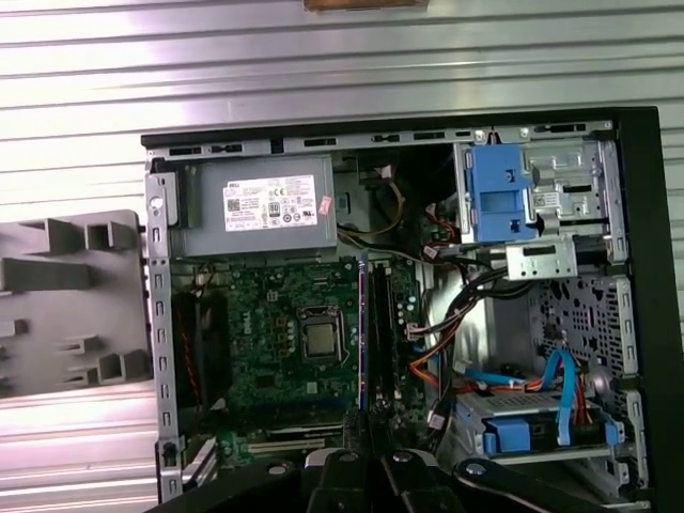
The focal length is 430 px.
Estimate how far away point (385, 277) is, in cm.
48.8
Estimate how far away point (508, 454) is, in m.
0.358
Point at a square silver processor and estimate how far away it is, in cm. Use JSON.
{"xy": [319, 340], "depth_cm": 49.1}
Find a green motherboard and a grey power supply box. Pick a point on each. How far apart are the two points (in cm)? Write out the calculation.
Green motherboard: pixel (268, 322), depth ≈ 49.5 cm
Grey power supply box: pixel (258, 214), depth ≈ 35.9 cm
Offset across the image ≈ 11.1 cm
Depth offset = 49.5 - 35.9 = 13.6 cm
Straight-line distance = sqrt(offset across the image^2 + depth offset^2) = sqrt(11.1^2 + 13.6^2) = 17.6 cm
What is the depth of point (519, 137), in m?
0.359
